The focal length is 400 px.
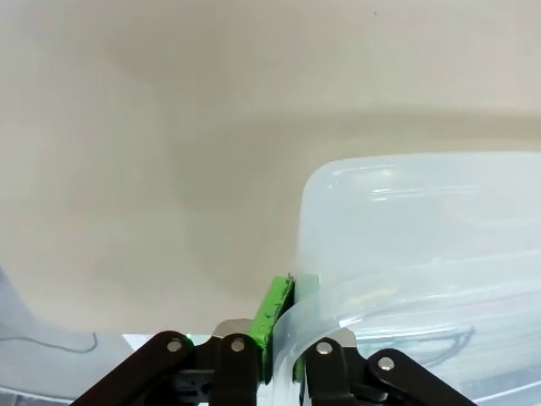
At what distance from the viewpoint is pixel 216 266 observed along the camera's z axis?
0.821ft

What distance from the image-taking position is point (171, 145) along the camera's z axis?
0.194m

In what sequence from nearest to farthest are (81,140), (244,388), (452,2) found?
(244,388)
(452,2)
(81,140)

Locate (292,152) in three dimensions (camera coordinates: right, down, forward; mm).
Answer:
(11, -25, 198)

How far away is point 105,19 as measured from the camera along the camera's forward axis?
152 millimetres

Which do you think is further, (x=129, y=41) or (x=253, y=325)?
(x=129, y=41)

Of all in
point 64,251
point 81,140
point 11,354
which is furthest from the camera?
point 11,354

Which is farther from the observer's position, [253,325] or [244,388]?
[253,325]

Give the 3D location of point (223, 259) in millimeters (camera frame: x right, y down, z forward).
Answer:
(-29, 35, 246)

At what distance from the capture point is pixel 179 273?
25.5 cm

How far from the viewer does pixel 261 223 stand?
228mm

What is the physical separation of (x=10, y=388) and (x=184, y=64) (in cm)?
345.2

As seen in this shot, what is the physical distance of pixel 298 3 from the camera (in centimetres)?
15.2

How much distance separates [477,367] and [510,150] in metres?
0.179

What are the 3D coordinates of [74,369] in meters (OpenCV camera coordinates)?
(-1.208, 1.031, 2.137)

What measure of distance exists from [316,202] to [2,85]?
0.174 metres

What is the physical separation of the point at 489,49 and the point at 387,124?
6.4 cm

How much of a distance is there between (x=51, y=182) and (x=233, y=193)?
0.105 m

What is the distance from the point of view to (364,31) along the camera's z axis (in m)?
0.159

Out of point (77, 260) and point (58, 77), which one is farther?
point (77, 260)

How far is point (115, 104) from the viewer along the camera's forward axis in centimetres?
17.8

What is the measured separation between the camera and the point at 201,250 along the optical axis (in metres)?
0.241

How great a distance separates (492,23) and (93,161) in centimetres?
21.0
